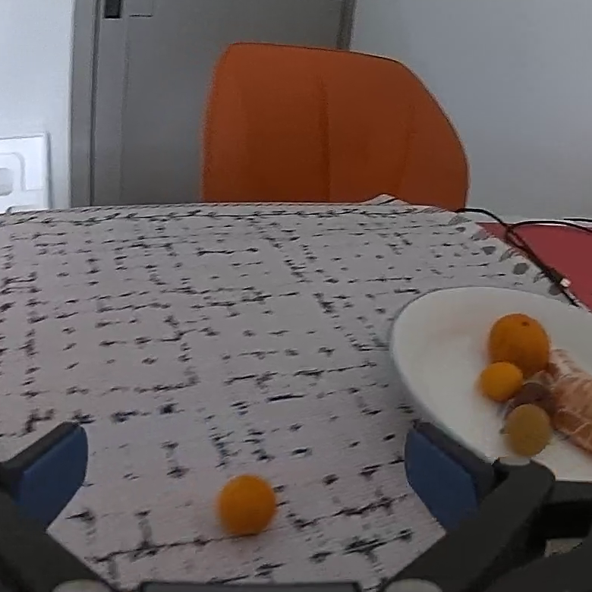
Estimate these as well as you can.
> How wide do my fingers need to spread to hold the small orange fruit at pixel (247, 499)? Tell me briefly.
About 2.4 cm, judging by the image.
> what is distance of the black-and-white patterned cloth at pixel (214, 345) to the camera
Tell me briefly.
It's roughly 33.7 cm from the lens.
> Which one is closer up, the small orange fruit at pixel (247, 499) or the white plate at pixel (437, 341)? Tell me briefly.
The small orange fruit is the nearer one.
